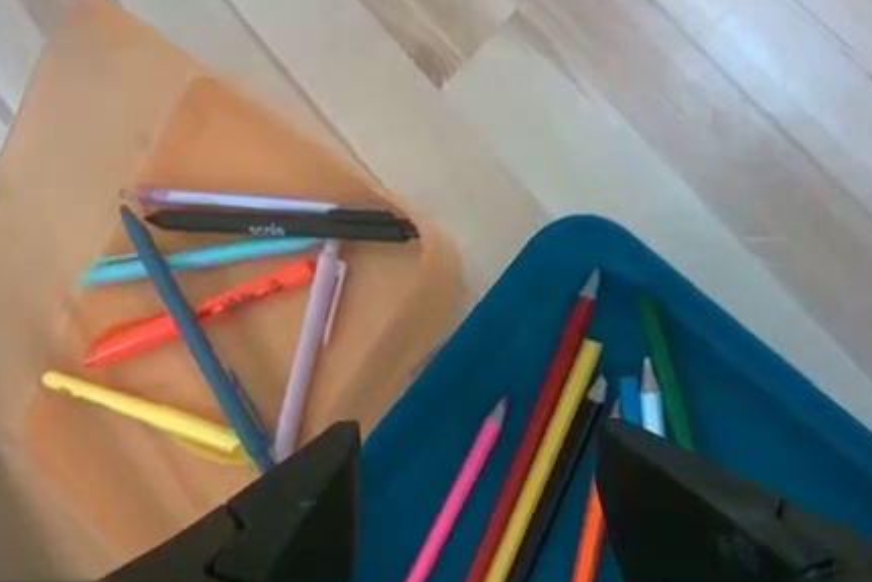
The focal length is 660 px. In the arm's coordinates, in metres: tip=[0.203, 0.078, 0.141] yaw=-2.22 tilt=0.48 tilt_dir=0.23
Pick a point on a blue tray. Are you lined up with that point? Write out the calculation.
Blue tray: at (775, 430)
Going straight down, the gripper lands at: (589, 358)
Gap right in the picture ≈ 0.065 m
Gap up in the picture ≈ -0.024 m
Picture right, in the arm's axes = (cos(yaw), sin(yaw)) = (cos(-2.22), sin(-2.22)) = (-0.605, -0.797)
Picture up, in the arm's axes = (-sin(yaw), cos(yaw)) = (0.797, -0.605)
Move = gap right × picture right + gap up × picture up = 0.065 × (-0.605, -0.797) + (-0.024) × (0.797, -0.605) = (-0.058, -0.037) m
New position = tip + move = (0.203, 0.078) + (-0.058, -0.037) = (0.145, 0.041) m
Distance to move = √((-0.058)² + (-0.037)²) = 0.069 m
Lined up (within 0.02 m)? 0.069 ≥ 0.02, so no
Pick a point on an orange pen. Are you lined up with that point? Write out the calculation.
Orange pen: at (132, 337)
Going straight down, the gripper lands at: (589, 358)
Gap right in the picture ≈ -0.225 m
Gap up in the picture ≈ 0.002 m
Picture right, in the arm's axes = (cos(yaw), sin(yaw)) = (cos(-2.22), sin(-2.22)) = (-0.605, -0.797)
Picture up, in the arm's axes = (-sin(yaw), cos(yaw)) = (0.797, -0.605)
Move = gap right × picture right + gap up × picture up = -0.225 × (-0.605, -0.797) + 0.002 × (0.797, -0.605) = (0.138, 0.178) m
New position = tip + move = (0.203, 0.078) + (0.138, 0.178) = (0.341, 0.256) m
Distance to move = √(0.138² + 0.178²) = 0.225 m
Lined up (within 0.02 m)? 0.225 ≥ 0.02, so no
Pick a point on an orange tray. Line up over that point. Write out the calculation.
Orange tray: at (37, 487)
Going straight down, the gripper lands at: (589, 358)
Gap right in the picture ≈ -0.296 m
Gap up in the picture ≈ -0.084 m
Picture right, in the arm's axes = (cos(yaw), sin(yaw)) = (cos(-2.22), sin(-2.22)) = (-0.605, -0.797)
Picture up, in the arm's axes = (-sin(yaw), cos(yaw)) = (0.797, -0.605)
Move = gap right × picture right + gap up × picture up = -0.296 × (-0.605, -0.797) + (-0.084) × (0.797, -0.605) = (0.112, 0.287) m
New position = tip + move = (0.203, 0.078) + (0.112, 0.287) = (0.315, 0.365) m
Distance to move = √(0.112² + 0.287²) = 0.308 m
Already lined up (within 0.02 m)? 0.308 ≥ 0.02, so no
